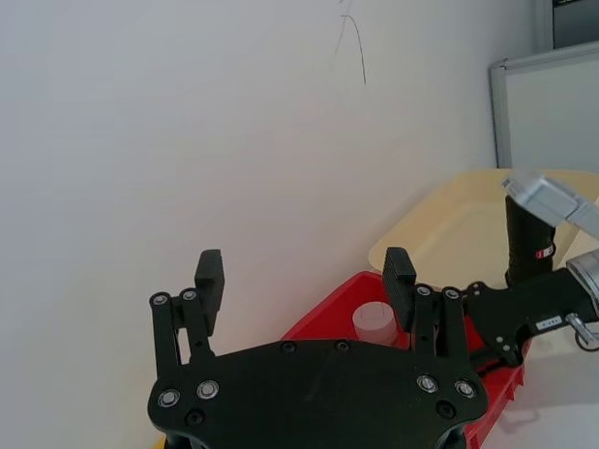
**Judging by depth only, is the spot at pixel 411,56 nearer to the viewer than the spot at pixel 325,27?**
no

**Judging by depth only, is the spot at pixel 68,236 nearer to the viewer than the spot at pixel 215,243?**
yes

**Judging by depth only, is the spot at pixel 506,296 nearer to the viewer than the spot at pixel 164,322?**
no

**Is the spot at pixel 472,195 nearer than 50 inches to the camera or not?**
yes

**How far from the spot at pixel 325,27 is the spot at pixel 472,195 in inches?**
16.7 inches

